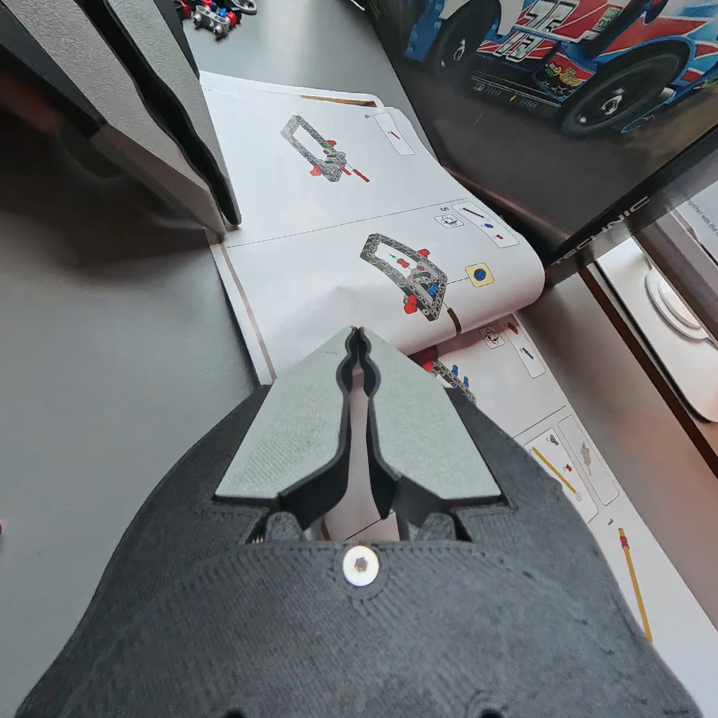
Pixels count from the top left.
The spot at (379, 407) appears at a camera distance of 9 cm.
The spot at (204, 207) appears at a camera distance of 16 cm.
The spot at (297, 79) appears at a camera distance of 26 cm.
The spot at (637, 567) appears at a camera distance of 18 cm.
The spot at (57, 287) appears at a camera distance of 14 cm.
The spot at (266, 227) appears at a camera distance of 19 cm.
